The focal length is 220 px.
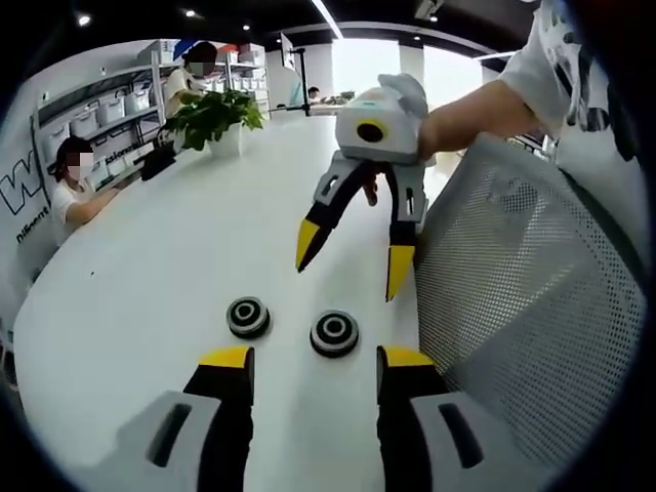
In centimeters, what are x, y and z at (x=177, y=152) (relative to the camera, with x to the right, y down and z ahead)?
(-89.9, -60.0, 100.1)

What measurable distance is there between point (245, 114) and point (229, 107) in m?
0.077

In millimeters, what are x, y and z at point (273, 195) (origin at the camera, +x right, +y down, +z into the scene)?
(-106, -112, 421)

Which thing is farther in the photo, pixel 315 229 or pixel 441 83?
pixel 441 83

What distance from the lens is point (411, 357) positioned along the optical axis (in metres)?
0.090

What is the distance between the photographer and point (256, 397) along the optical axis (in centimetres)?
14.8

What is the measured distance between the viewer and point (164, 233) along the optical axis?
1.133ft

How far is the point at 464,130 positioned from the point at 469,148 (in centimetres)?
2.5

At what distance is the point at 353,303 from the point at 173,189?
0.635 metres

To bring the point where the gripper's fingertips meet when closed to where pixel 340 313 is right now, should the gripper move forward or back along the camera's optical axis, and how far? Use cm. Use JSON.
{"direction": "forward", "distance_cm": 7.9}

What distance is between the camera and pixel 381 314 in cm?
21.1

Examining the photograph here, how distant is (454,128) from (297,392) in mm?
345

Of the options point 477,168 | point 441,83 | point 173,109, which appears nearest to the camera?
point 477,168

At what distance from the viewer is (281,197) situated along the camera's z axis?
41.0 cm

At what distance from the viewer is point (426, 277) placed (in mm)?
262

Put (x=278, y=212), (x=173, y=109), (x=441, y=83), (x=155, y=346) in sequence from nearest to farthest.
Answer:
(x=155, y=346) → (x=278, y=212) → (x=173, y=109) → (x=441, y=83)

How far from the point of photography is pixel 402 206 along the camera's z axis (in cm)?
18.4

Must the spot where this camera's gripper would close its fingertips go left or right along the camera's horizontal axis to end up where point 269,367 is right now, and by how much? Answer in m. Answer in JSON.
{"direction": "left", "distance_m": 0.054}

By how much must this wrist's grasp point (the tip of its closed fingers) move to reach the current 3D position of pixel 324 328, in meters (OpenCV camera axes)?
(-0.005, 0.009, 0.066)

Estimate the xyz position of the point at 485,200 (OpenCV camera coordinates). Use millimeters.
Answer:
(186, -59, 199)

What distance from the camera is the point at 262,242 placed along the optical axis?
30.6cm

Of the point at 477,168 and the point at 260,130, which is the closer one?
the point at 477,168

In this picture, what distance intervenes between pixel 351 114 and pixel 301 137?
2.675 feet

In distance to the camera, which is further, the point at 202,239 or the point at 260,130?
the point at 260,130

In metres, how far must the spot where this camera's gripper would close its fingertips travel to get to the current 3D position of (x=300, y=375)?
0.074

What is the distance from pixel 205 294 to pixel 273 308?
0.092 meters

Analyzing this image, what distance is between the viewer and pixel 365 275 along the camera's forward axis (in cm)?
25.3
